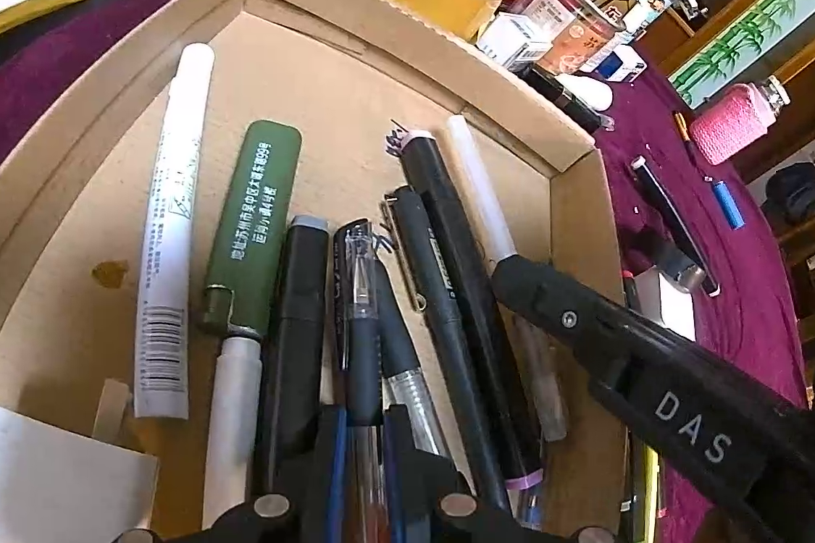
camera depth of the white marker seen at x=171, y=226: 12.0 centimetres
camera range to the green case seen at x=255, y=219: 13.2 centimetres
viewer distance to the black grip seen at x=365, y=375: 12.8 centimetres
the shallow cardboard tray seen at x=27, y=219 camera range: 9.9 centimetres
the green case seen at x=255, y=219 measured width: 2.1 centimetres
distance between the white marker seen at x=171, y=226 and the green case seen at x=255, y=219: 2.6 centimetres
